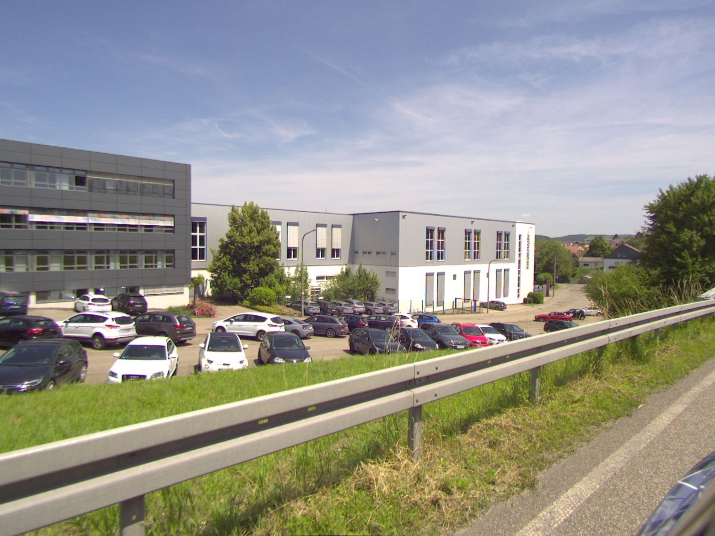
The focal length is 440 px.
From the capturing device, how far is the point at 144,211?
131ft

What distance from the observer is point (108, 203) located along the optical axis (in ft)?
124

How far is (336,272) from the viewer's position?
230 feet

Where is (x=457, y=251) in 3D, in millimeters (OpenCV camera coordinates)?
(16905, -2759, 75879)

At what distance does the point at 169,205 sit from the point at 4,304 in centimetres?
1620

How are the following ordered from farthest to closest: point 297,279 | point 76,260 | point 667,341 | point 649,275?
point 297,279 → point 649,275 → point 76,260 → point 667,341

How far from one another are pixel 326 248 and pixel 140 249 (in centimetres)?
3210

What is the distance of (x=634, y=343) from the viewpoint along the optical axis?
22.8 feet

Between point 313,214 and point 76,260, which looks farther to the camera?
point 313,214

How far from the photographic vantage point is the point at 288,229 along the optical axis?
63013 millimetres

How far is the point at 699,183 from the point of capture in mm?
40295

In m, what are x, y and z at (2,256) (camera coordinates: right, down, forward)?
(-27.47, -0.88, 32.95)

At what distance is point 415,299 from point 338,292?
16.9 metres

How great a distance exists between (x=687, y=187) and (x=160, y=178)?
4741 cm

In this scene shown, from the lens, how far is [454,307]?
75.7m

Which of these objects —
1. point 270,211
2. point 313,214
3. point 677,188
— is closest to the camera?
point 677,188

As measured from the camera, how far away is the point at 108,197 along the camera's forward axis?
124ft

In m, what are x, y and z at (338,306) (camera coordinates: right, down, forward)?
(-2.16, 4.18, 50.45)

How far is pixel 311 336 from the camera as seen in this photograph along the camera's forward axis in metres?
31.2

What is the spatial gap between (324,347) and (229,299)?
1090 inches

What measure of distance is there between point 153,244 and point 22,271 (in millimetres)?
10323

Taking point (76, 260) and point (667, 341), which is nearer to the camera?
point (667, 341)

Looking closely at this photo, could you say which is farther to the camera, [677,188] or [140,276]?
[677,188]
